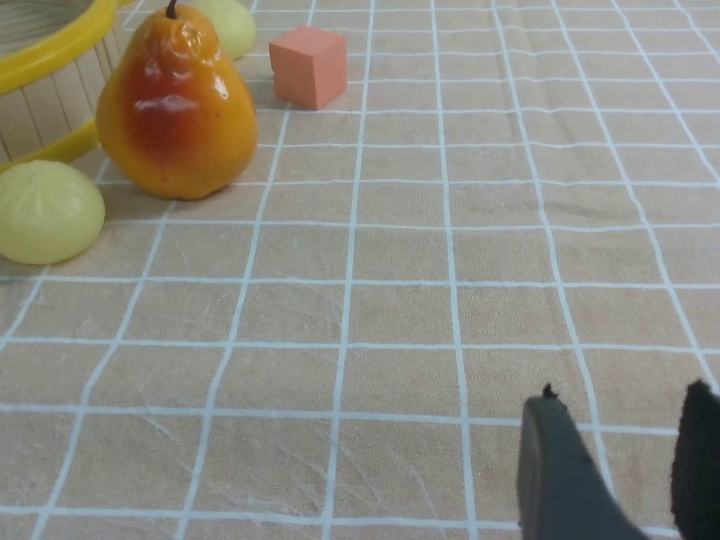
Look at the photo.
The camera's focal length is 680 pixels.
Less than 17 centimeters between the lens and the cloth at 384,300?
No
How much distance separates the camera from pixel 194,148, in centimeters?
Around 32.5 centimeters.
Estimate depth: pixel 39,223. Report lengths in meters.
The depth is 0.309 meters.
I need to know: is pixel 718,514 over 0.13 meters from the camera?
No
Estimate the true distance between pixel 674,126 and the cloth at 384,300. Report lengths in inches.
Just about 8.7 inches.
